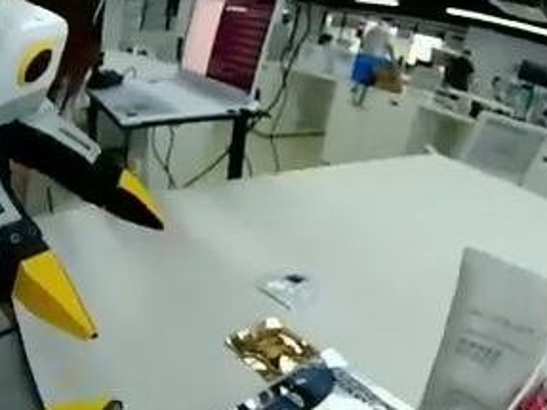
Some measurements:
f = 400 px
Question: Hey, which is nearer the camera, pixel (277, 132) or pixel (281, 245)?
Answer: Pixel (281, 245).

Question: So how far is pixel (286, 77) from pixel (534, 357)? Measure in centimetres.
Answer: 379.8 cm.

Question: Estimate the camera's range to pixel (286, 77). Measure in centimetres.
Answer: 372.0 cm.

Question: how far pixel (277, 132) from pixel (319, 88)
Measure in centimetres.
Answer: 60.7 cm.

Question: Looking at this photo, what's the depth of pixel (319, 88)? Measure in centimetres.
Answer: 362.9 cm.

